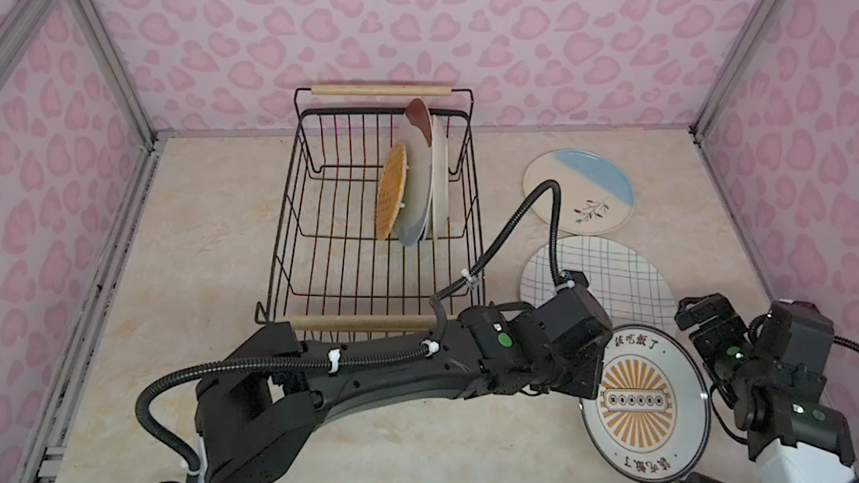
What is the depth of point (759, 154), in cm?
109.4
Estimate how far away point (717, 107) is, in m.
1.200
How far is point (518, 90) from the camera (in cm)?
119.5
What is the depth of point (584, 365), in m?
0.683
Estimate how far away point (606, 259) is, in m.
1.022
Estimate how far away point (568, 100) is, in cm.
121.9
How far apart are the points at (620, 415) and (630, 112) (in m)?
0.682
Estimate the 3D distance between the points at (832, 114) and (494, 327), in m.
0.723
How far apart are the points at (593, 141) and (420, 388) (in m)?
0.844
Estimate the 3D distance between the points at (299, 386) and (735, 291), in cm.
84.6
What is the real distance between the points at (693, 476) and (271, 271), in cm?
59.8
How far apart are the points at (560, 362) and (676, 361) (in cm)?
26.8
